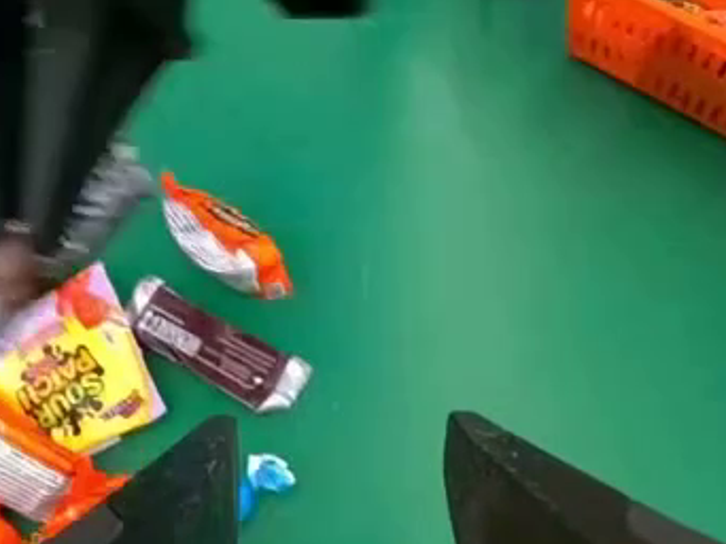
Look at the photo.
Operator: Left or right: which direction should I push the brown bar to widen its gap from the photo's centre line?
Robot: left
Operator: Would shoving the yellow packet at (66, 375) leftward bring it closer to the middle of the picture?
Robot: no
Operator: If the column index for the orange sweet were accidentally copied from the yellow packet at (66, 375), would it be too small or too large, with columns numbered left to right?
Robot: too small
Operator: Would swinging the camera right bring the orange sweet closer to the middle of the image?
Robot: no
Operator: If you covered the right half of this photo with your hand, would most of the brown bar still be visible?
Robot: yes
